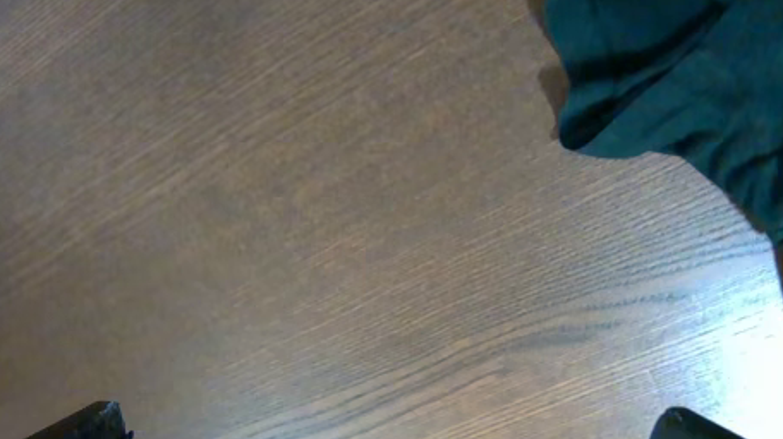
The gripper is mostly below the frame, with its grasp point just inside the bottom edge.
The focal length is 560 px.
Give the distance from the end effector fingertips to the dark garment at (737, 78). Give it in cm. About 23.6 centimetres
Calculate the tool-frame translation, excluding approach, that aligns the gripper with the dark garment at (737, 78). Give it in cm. Right: 15.2 centimetres / up: 3.1 centimetres
